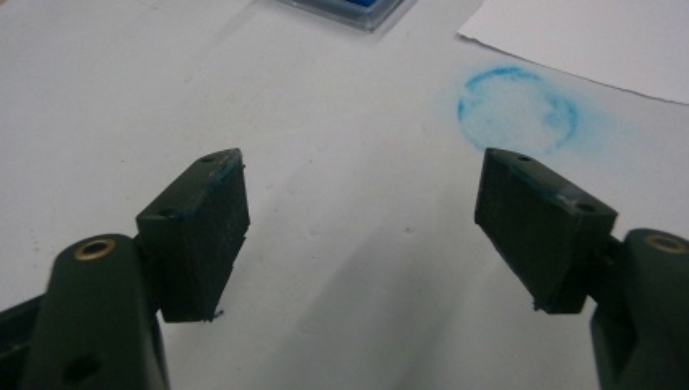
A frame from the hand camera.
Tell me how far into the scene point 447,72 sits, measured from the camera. Estimated at 163 mm.
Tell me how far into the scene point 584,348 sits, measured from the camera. Estimated at 103 mm.
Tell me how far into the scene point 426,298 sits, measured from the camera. Estimated at 118 mm.
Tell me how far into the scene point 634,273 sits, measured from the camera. Estimated at 61 mm.
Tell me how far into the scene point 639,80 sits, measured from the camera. Estimated at 142 mm.
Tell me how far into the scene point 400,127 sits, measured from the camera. Estimated at 153 mm.
